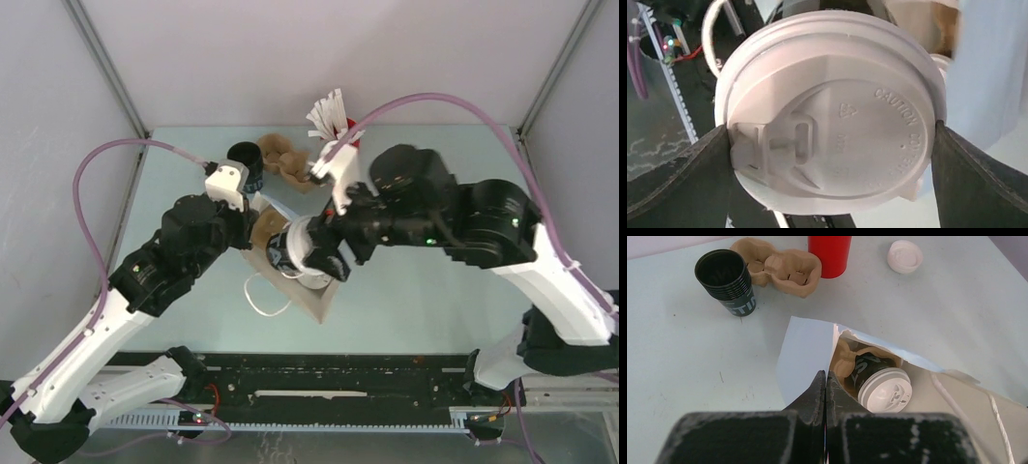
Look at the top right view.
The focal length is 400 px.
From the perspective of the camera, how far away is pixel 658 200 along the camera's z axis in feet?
0.273

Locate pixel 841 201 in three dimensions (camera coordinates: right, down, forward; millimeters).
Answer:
(6, 35, 166)

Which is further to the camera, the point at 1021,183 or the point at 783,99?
the point at 783,99

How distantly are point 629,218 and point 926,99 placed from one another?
0.321ft

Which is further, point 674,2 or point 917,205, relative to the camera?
point 917,205

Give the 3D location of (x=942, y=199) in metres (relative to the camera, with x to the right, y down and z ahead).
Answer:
(0.038, 0.028, 0.133)

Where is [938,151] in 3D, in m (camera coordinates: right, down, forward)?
(0.038, 0.012, 0.136)

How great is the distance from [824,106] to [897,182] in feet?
0.153

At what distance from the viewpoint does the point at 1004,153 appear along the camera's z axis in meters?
0.536

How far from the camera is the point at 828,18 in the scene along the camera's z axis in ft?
0.427

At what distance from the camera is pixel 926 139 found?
0.147 m

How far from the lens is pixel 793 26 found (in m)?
0.131

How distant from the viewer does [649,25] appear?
600 mm

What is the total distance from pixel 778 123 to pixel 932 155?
57 millimetres

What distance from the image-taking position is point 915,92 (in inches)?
5.32

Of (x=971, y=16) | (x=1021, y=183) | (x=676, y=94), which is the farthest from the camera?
(x=676, y=94)

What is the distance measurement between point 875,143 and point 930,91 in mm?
28

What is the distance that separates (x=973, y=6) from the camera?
26.9 cm

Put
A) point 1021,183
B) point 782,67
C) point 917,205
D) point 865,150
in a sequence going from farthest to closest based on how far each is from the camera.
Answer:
1. point 917,205
2. point 865,150
3. point 782,67
4. point 1021,183

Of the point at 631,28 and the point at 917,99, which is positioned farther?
the point at 631,28

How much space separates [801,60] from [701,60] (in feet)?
1.619

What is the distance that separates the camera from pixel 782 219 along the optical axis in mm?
554

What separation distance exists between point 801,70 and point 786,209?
2.48 inches
